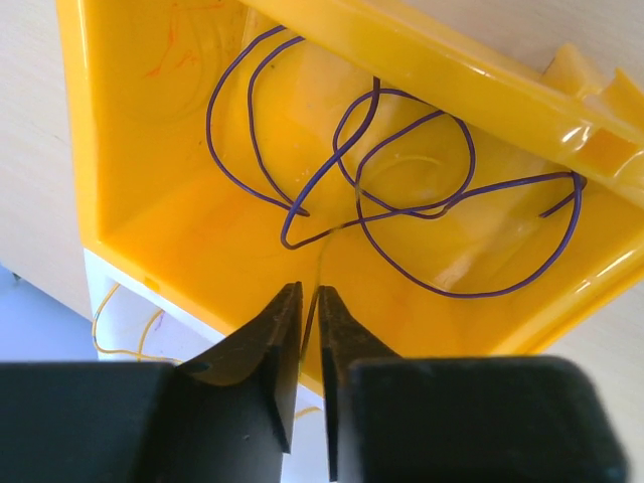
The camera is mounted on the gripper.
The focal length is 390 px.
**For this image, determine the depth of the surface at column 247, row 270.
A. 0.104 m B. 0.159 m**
B

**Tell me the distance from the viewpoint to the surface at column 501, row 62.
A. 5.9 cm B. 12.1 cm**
B

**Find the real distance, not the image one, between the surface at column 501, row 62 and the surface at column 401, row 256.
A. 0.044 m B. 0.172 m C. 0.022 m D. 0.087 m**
D

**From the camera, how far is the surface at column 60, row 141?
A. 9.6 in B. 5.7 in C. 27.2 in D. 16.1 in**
A

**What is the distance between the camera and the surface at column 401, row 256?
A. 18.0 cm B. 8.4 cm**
A

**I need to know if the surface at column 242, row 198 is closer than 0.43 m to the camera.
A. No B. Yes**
B

